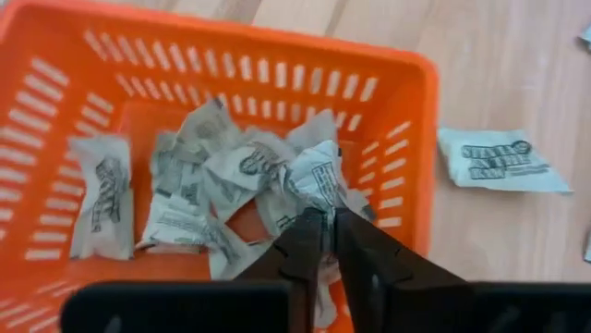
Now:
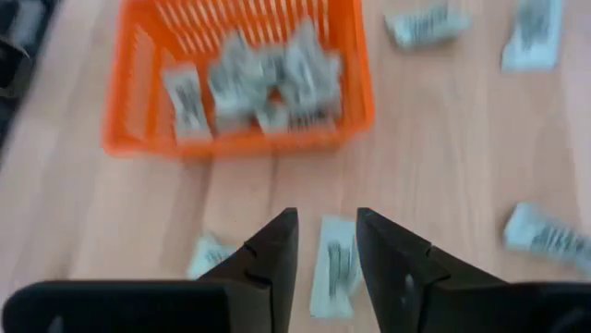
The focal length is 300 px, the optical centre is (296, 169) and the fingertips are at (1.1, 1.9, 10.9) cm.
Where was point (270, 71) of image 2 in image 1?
[252, 178]
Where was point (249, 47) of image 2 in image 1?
[232, 120]
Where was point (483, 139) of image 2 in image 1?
out of view
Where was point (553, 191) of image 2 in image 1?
out of view
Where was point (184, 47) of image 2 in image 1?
[128, 88]
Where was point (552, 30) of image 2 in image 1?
out of view
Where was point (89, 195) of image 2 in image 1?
out of view
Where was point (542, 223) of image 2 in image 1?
out of view
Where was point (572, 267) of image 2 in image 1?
out of view
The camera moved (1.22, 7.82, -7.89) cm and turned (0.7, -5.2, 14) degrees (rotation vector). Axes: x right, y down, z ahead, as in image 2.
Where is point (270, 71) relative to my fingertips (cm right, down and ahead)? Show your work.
Match in image 1: (252, 178)
Lens distortion: small
Corrected for the turn = (252, 178) rotated by (-0.7, 5.2, -14) degrees = (283, 189)
Disparity in y = 189 - 71 = 118 px
Pixels from centre = 189 - 169 = 20 px
Depth = (focal length * move down - pixels from centre * move ahead) / disparity = (300 * 7.82 - 20 * (-7.89)) / 118 = (2346 - (-157.8)) / 118 = 2503.8 / 118 = 21.2 cm
Right of the camera = (x - centre x) * depth / focal length = (270 - 296) * 21.2 / 300 = -1.8 cm
Down from the camera = (y - centre y) * depth / focal length = (71 - 169) * 21.2 / 300 = -6.9 cm
From the fingertips = (right, down, depth) - fingertips = (-1.8, -6.9, 21.2) - (1.1, 1.9, 10.9) = (-2.9, -8.8, 10.3) cm
Is that point where the fingertips would close? no
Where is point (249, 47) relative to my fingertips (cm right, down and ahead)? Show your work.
Match in image 1: (232, 120)
Lens distortion: small
Corrected for the turn = (232, 120) rotated by (-0.7, 5.2, -14) degrees = (251, 138)
Disparity in y = 138 - 47 = 91 px
Pixels from centre = 138 - 169 = -31 px
Depth = (focal length * move down - pixels from centre * move ahead) / disparity = (300 * 7.82 - (-31) * (-7.89)) / 91 = (2346 - 244.59) / 91 = 2101.41 / 91 = 23.1 cm
Right of the camera = (x - centre x) * depth / focal length = (249 - 296) * 23.1 / 300 = -3.6 cm
Down from the camera = (y - centre y) * depth / focal length = (47 - 169) * 23.1 / 300 = -9.4 cm
From the fingertips = (right, down, depth) - fingertips = (-3.6, -9.4, 23.1) - (1.1, 1.9, 10.9) = (-4.7, -11.3, 12.2) cm
Is that point where the fingertips would close? no
